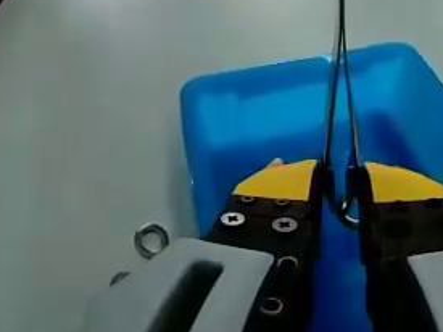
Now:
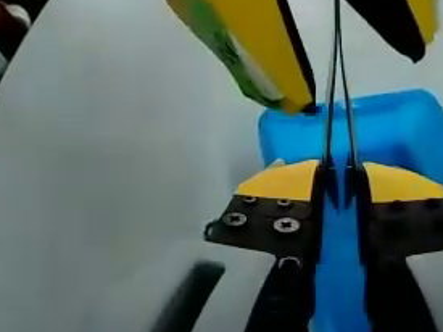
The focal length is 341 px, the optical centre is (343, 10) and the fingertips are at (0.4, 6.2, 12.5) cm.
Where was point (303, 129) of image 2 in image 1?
[242, 101]
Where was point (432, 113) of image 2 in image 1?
[416, 72]
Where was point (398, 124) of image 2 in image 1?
[374, 87]
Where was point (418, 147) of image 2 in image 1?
[401, 115]
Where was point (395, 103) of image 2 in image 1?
[367, 62]
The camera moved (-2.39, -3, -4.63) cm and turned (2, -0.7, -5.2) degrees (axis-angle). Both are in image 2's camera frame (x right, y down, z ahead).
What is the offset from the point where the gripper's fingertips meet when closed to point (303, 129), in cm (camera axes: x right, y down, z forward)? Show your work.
In image 1: (242, 101)
Lens distortion: small
Without the rotation = (242, 101) rotated by (-2, 0.7, 5.2) degrees = (237, 104)
Shift in x = 237 - 303 = -66 px
Pixels from centre = 237 - 343 = -106 px
Depth = (focal length * move right - pixels from centre * move ahead) / shift = (341 * (-2.39) - (-106) * (-4.63)) / (-66) = (-814.99 - 490.78) / (-66) = -1305.77 / (-66) = 19.8 cm
Right of the camera ~ -2.5 cm
Down from the camera ~ 7.3 cm
From the fingertips = (right, down, depth) - fingertips = (-2.5, 7.3, 19.8) - (0.4, 6.2, 12.5) = (-2.9, 1.1, 7.3) cm
Between the fingers? no
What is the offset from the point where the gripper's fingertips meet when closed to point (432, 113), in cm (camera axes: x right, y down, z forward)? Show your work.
In image 1: (416, 72)
Lens distortion: too large to triangulate
Depth by eye ~ 22.5 cm
Right of the camera ~ 6.2 cm
Down from the camera ~ 7.2 cm
From the fingertips = (right, down, depth) - fingertips = (6.2, 7.2, 22.5) - (0.4, 6.2, 12.5) = (5.8, 1.0, 10.0) cm
Between the fingers? no
